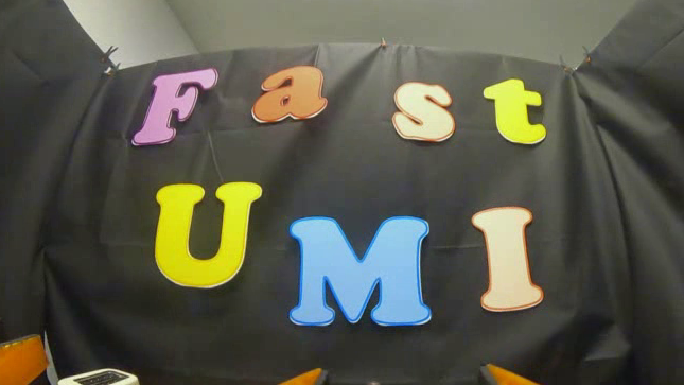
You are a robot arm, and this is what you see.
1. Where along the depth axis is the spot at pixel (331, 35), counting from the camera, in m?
approximately 2.694 meters
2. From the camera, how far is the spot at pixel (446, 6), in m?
approximately 2.171 meters
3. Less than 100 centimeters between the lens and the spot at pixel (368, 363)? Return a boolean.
true
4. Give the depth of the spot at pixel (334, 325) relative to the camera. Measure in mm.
approximately 758 millimeters
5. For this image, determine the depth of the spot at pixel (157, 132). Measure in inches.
approximately 39.5 inches
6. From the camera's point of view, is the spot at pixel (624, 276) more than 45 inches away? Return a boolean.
false
